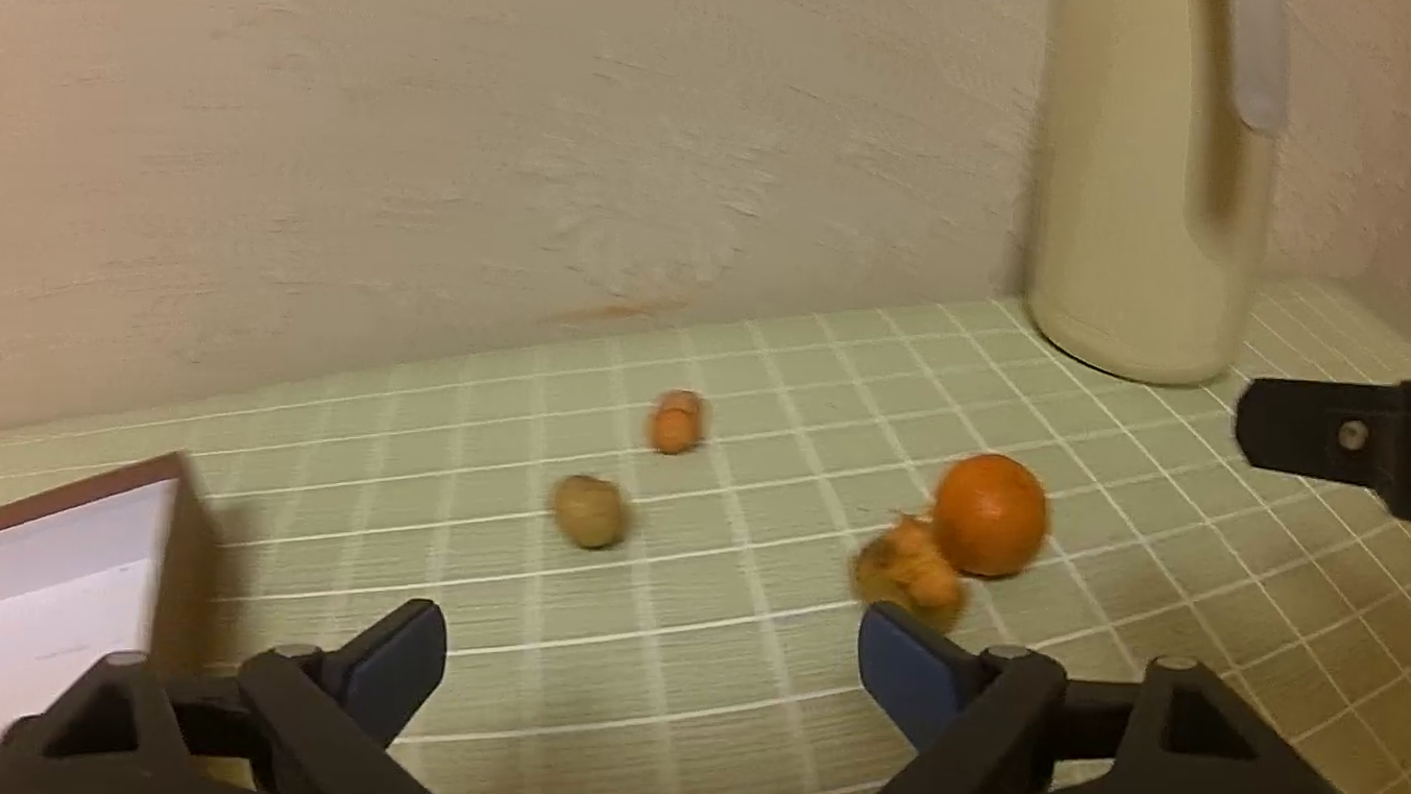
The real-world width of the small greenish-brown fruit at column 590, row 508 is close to 0.026 m.
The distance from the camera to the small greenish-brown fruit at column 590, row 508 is 0.266 m.
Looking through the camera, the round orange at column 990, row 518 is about 0.231 m away.
